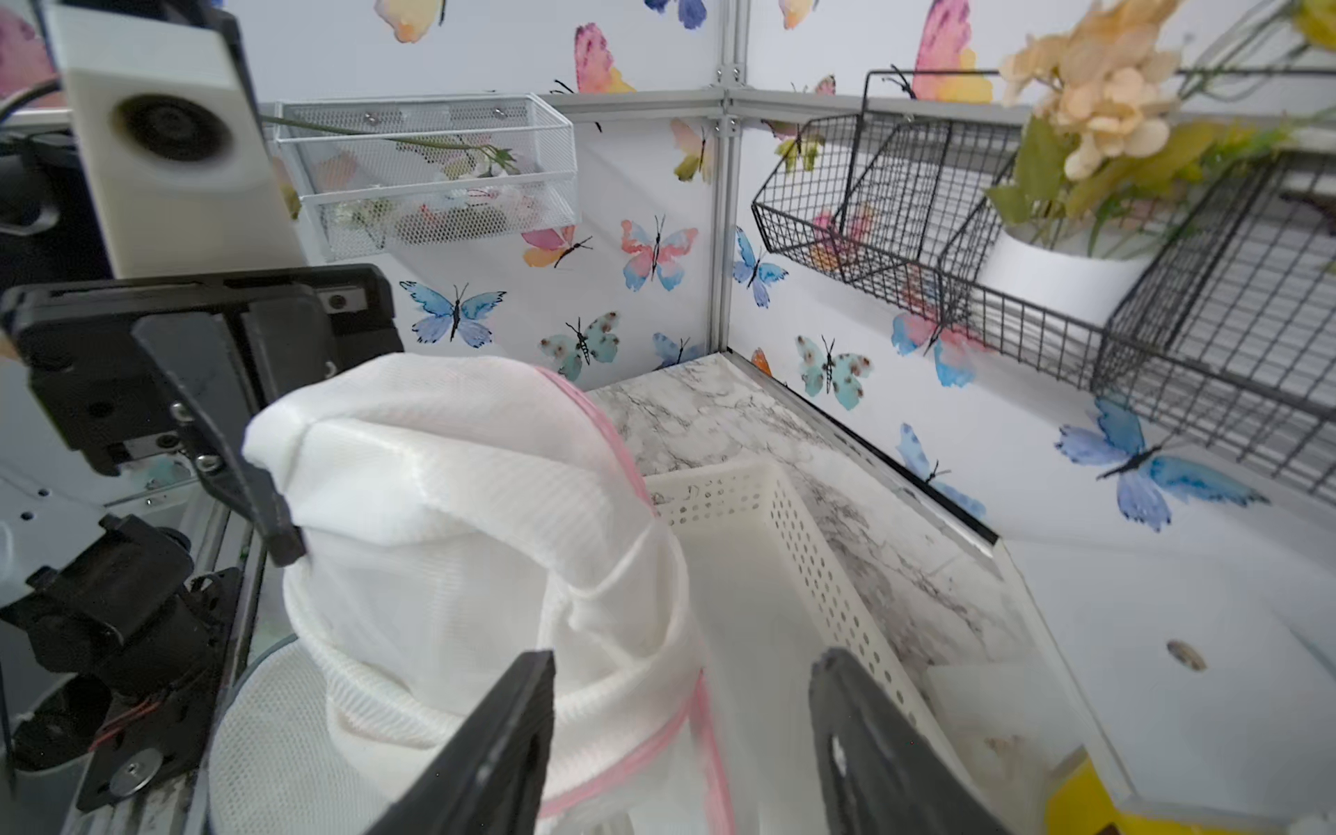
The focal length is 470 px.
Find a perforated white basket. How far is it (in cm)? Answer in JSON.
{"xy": [452, 158], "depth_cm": 54.1}
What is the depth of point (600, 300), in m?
0.80
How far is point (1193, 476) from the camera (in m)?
0.39
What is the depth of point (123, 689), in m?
0.38
